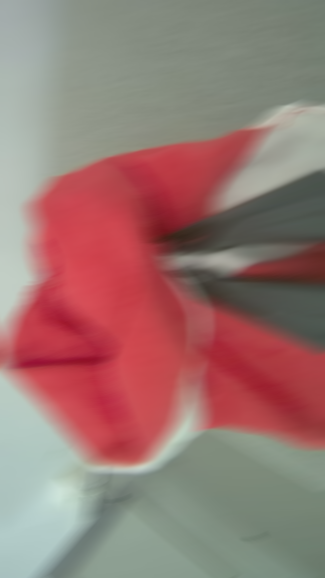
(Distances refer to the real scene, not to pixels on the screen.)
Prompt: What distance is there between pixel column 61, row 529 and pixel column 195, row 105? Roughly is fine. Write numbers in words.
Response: forty inches

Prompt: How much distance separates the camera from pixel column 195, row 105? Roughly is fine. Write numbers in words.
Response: six inches

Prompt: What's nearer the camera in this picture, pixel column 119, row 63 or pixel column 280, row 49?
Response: pixel column 280, row 49

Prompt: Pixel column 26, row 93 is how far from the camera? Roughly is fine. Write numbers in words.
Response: thirteen inches

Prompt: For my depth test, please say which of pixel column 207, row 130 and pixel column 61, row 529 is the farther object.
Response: pixel column 61, row 529

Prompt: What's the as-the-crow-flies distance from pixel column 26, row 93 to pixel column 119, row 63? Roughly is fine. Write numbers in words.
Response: nine inches

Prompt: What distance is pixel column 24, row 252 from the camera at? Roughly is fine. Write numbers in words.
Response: sixteen inches

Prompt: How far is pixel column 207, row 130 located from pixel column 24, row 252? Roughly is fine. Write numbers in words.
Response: fourteen inches

